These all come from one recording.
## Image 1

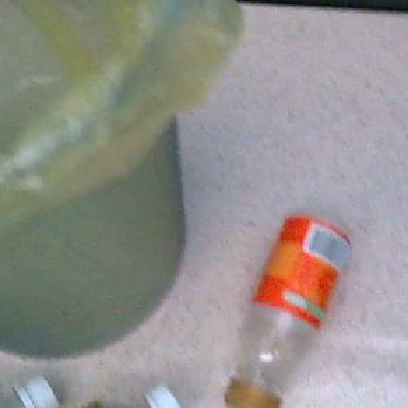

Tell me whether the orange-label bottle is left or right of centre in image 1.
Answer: right
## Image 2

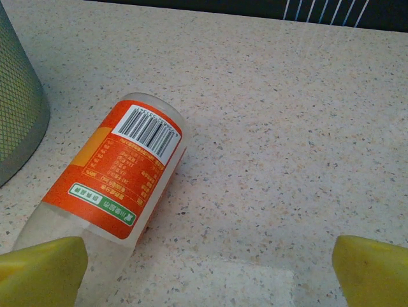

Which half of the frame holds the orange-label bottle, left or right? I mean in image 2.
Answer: left
